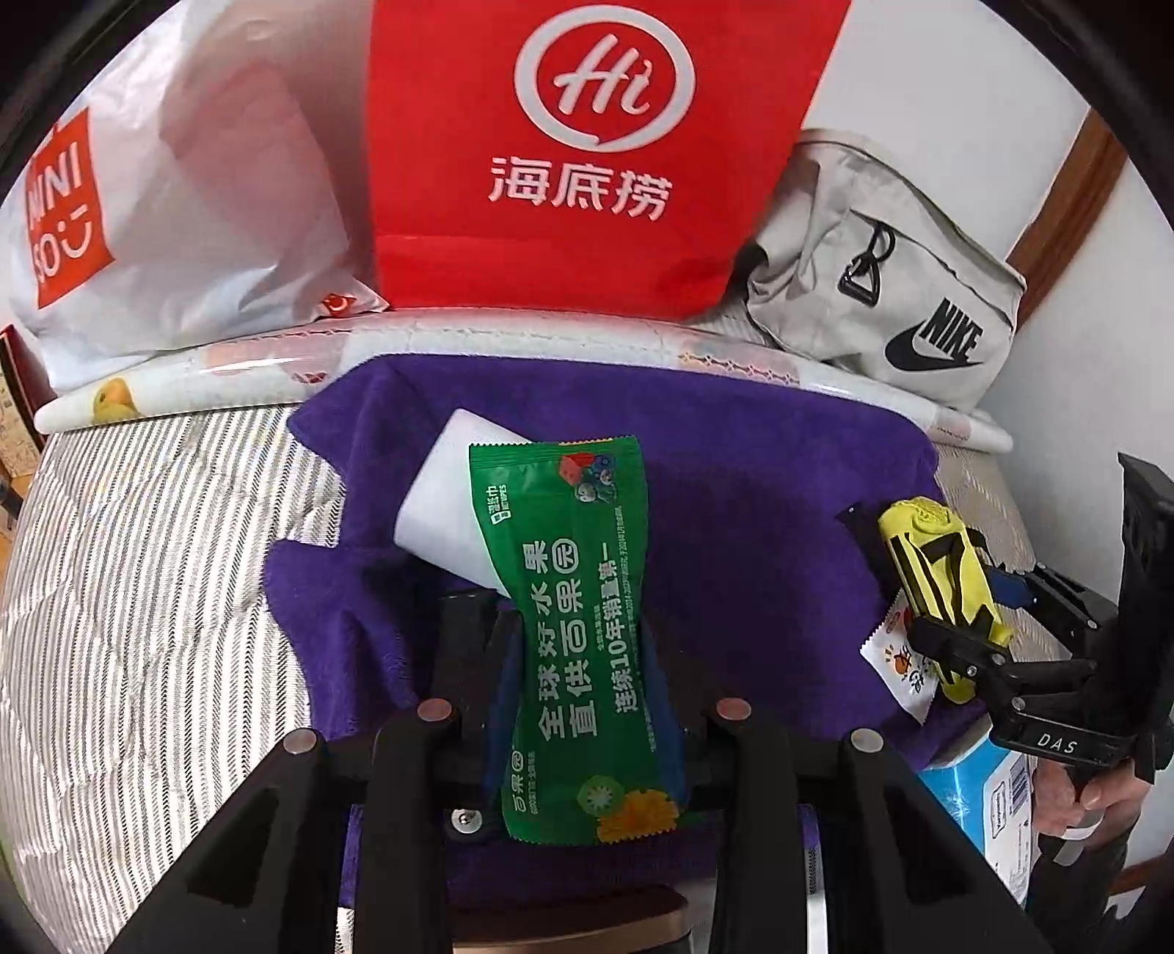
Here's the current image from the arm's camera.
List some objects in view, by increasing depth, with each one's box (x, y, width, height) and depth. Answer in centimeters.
white tissue: [393, 409, 137, 186]; 13.8 cm
rolled plastic mat: [36, 308, 977, 146]; 17.3 cm
white small packet: [861, 591, 78, 134]; 18.5 cm
purple towel: [265, 356, 712, 550]; 20.6 cm
beige Nike bag: [746, 131, 279, 280]; 23.4 cm

